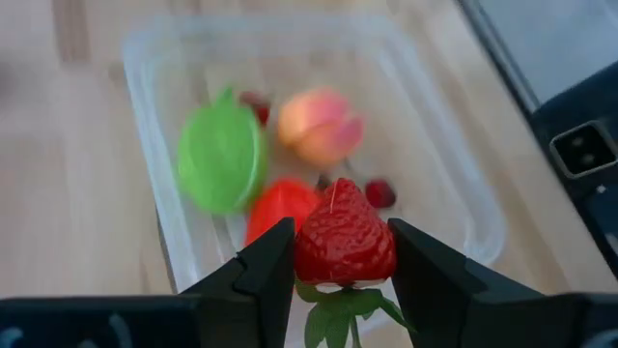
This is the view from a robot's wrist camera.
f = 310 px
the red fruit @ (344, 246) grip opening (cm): 2.7
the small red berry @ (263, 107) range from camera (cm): 21.7
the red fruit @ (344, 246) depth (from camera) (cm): 8.8
